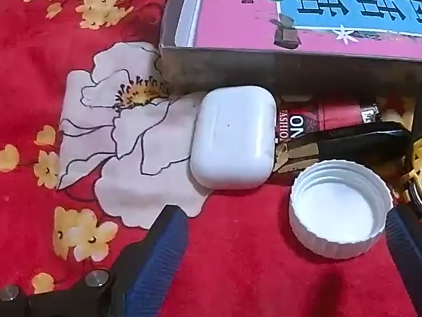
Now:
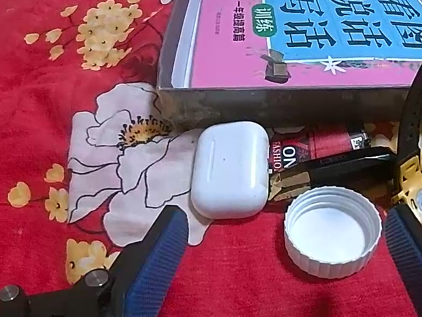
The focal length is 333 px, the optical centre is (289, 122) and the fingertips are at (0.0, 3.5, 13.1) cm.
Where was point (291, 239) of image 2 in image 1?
[297, 215]
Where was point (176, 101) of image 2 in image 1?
[179, 61]
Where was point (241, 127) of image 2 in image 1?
[247, 91]
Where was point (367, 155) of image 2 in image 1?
[378, 130]
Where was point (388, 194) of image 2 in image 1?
[398, 173]
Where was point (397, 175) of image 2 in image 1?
[409, 153]
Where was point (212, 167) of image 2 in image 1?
[215, 134]
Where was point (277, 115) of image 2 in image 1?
[285, 81]
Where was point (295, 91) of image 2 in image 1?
[305, 57]
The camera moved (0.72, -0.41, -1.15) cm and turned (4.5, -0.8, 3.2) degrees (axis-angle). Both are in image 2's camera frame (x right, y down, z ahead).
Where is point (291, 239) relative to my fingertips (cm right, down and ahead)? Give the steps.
Same point in image 1: (297, 215)
Lens distortion: small
With the camera's turn undone = (297, 215) rotated by (-4.5, 0.8, -3.2) degrees = (308, 243)
Parallax in x = 308 - 291 = 17 px
Pixels from centre = 308 - 289 = 19 px
Depth = (focal length * move right - pixels from centre * move ahead) / parallax = (333 * 0.72 - 19 * (-1.15)) / 17 = (239.76 - (-21.85)) / 17 = 261.61 / 17 = 15.4 cm
Right of the camera ~ 0.1 cm
Down from the camera ~ 5.7 cm
From the fingertips = (right, down, depth) - fingertips = (0.1, 5.7, 15.4) - (0.0, 3.5, 13.1) = (0.1, 2.2, 2.3) cm
Would closing now pinch that exact spot? no
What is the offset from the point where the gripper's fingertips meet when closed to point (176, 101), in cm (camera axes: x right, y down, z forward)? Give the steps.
Same point in image 1: (179, 61)
Lens distortion: small
With the camera's turn undone = (179, 61) rotated by (-4.5, 0.8, -3.2) degrees = (183, 94)
Parallax in x = 183 - 176 = 7 px, too small to triangulate
Estimated depth ~ 18.8 cm
Right of the camera ~ -6.6 cm
Down from the camera ~ -1.2 cm
From the fingertips = (right, down, depth) - fingertips = (-6.6, -1.2, 18.8) - (0.0, 3.5, 13.1) = (-6.6, -4.7, 5.7) cm
Would closing now pinch that exact spot? no
